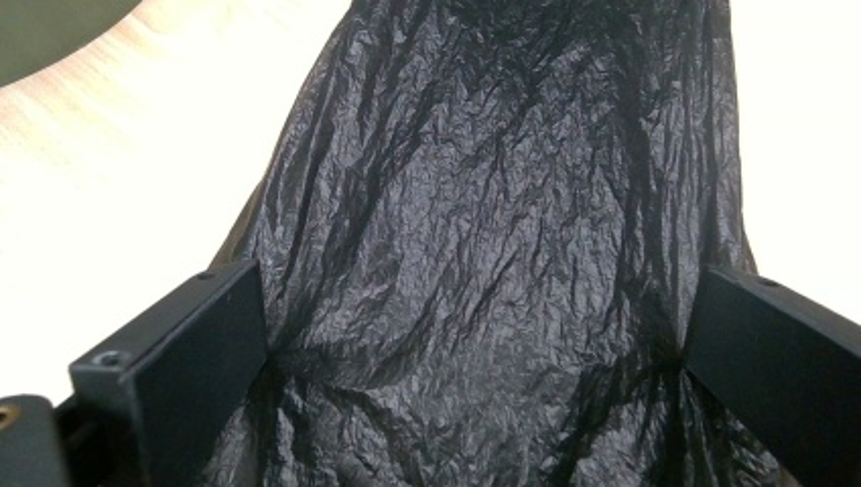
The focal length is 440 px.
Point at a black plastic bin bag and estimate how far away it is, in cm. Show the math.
Pixel: (492, 216)
Edge pixels: (226, 242), (746, 242)
Apparent span = 746 − 226 = 520 px
Actual span ≈ 12.2 cm
Distance from the camera = focal length × actual span ÷ apparent span = 440 × 12.2 ÷ 520 = 10.3 cm
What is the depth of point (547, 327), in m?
0.089
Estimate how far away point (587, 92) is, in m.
0.114
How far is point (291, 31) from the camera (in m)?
0.147
